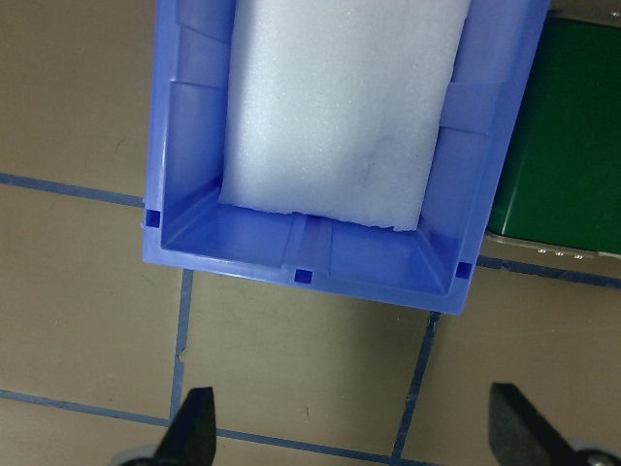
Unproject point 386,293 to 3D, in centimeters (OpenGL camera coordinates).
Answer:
(4.4, -3.5, -26.9)

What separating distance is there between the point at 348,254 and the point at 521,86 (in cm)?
14.4

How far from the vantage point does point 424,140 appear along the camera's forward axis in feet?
1.132

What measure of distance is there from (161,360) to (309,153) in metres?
0.256

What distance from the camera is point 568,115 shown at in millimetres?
297

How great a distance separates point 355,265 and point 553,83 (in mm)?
175

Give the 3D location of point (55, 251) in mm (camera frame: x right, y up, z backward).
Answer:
(-238, -16, -417)

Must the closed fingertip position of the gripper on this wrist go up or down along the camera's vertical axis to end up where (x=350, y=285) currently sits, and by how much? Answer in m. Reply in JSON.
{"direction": "up", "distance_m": 0.027}

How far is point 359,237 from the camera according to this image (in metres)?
0.343

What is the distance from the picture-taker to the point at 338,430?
461mm

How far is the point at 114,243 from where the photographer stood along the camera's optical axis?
0.412m

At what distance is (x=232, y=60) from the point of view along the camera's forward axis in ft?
1.094

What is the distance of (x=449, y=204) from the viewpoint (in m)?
0.294

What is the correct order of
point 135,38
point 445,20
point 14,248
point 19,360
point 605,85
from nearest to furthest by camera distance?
point 605,85 < point 445,20 < point 135,38 < point 14,248 < point 19,360

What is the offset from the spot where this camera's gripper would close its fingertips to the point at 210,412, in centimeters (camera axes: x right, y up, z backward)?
(-4.4, 0.3, 2.1)

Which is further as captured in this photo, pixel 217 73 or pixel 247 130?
pixel 247 130

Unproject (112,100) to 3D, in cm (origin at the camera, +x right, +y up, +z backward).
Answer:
(-16.8, 11.2, -37.6)

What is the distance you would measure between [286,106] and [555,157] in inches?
7.61

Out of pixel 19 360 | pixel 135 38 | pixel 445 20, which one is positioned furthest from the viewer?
pixel 19 360

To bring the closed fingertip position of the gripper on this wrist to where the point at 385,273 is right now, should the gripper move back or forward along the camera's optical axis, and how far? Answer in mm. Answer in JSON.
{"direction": "forward", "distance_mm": 128}

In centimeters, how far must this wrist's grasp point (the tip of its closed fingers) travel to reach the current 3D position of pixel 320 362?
28.7

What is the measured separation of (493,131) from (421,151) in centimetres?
10.8

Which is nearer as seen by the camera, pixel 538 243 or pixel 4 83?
pixel 538 243

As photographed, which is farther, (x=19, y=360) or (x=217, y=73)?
(x=19, y=360)

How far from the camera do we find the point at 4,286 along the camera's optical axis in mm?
429

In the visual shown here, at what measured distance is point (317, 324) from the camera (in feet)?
1.404

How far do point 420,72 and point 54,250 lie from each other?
1.167 ft
